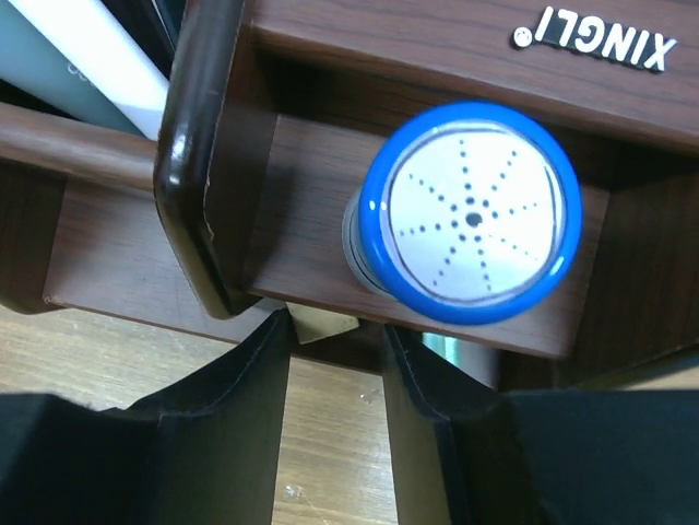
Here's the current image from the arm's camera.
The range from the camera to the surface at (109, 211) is 151 mm.
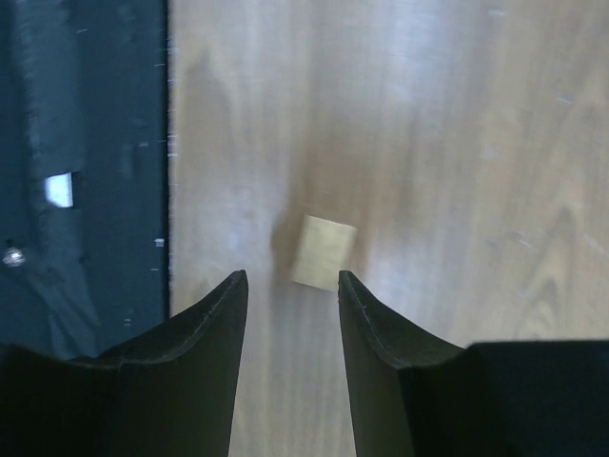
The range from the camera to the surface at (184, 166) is 177 mm.
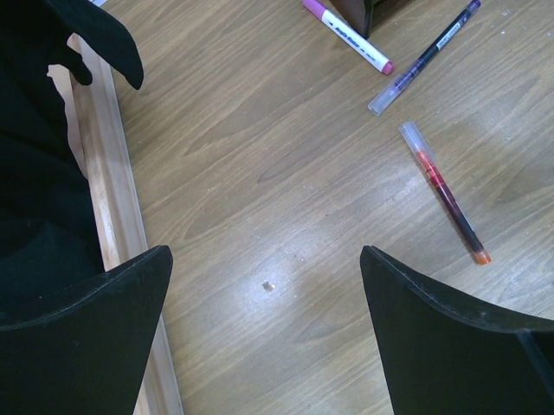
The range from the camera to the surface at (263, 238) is 333 mm.
